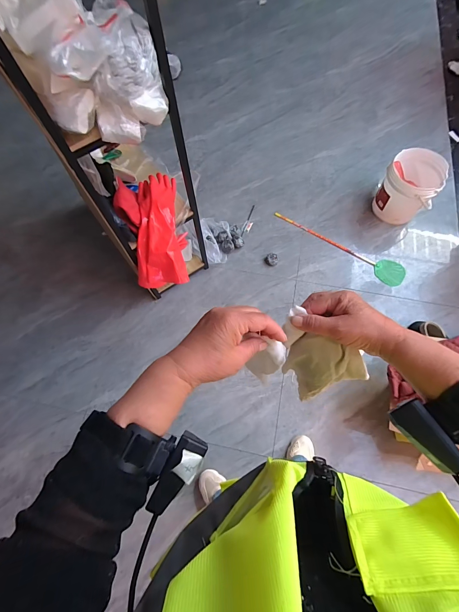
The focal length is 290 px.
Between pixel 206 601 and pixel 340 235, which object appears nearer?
pixel 206 601

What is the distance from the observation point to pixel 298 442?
1.101m

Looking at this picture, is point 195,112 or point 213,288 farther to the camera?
point 195,112

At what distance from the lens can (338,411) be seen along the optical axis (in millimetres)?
1182

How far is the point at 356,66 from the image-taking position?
6.317ft

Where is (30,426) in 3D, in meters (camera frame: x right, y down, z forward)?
(-0.840, 0.509, 1.215)

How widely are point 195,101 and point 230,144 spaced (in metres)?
0.446

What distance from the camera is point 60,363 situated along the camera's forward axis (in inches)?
49.36

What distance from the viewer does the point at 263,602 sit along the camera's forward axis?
0.152 metres

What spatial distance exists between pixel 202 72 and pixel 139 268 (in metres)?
1.671

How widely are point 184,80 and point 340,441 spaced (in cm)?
227.6

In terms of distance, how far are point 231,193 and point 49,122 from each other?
113.4 centimetres

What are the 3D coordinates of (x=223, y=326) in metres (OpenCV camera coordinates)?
(-0.006, 0.020, 0.283)

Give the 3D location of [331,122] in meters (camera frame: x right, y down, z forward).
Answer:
(0.633, -1.136, 1.784)

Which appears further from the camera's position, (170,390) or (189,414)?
(189,414)

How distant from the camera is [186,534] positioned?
300 millimetres

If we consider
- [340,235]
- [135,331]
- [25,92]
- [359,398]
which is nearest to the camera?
[25,92]

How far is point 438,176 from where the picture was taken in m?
1.338

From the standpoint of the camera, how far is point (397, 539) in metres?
0.189

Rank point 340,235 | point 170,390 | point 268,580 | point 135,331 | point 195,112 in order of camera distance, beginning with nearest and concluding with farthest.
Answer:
point 268,580, point 170,390, point 135,331, point 340,235, point 195,112

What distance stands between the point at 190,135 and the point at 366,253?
1251 millimetres

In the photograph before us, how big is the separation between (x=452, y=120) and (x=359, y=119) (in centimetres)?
52.9

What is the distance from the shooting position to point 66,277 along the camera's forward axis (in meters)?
1.383
